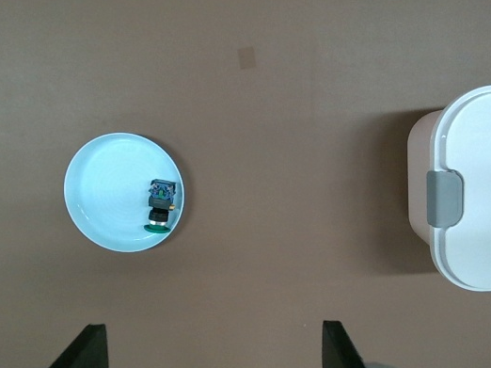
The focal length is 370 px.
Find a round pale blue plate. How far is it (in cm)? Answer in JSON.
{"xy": [110, 173], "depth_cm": 56.3}
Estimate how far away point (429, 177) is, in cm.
40.9
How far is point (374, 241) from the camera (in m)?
0.571
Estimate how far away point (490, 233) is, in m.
0.410
